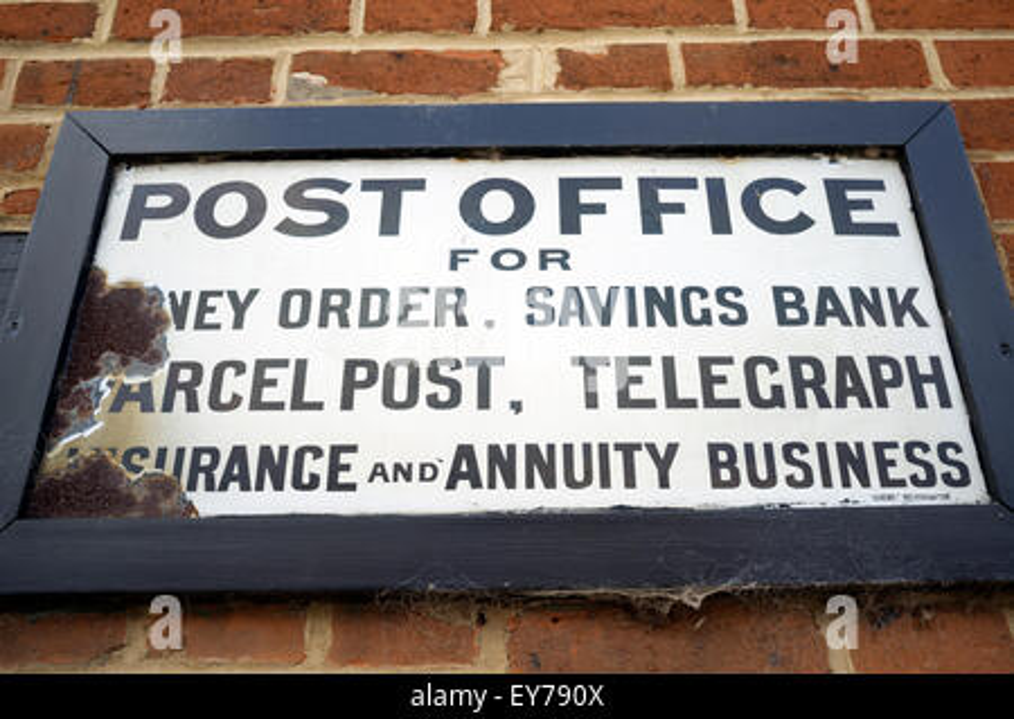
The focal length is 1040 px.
[request] Depth to the white enamel sign, please.
[reply] 79.9 centimetres
[request] Depth to the red brick near (668, 638), please.
[reply] 72.1 centimetres
[request] Depth to pixel (433, 10), please.
[reply] 92.4 centimetres
[request] Depth to pixel (48, 41), please.
[reply] 92.2 centimetres
[request] Depth to pixel (690, 199), please.
[reply] 85.0 centimetres
[request] Depth to pixel (314, 546), please.
[reply] 72.6 centimetres
[request] How far off is the white enamel sign near (535, 334) from pixel (314, 546)?
[reply] 22.8 centimetres
